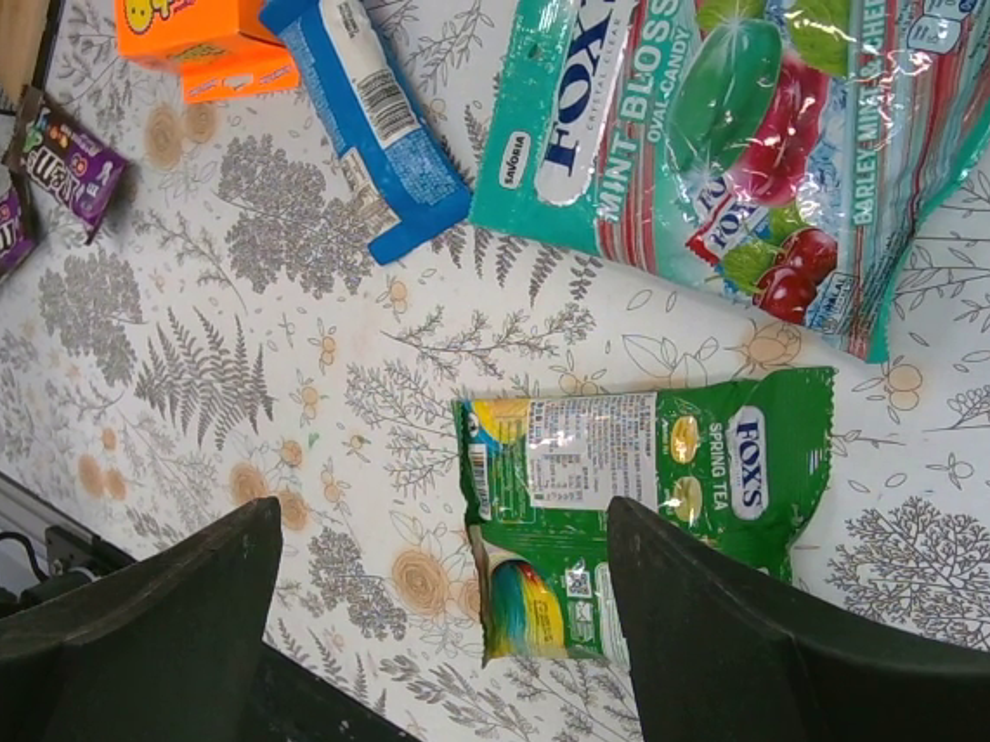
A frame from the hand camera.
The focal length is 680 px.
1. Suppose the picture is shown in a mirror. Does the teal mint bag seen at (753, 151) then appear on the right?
no
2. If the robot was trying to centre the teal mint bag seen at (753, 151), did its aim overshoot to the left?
yes
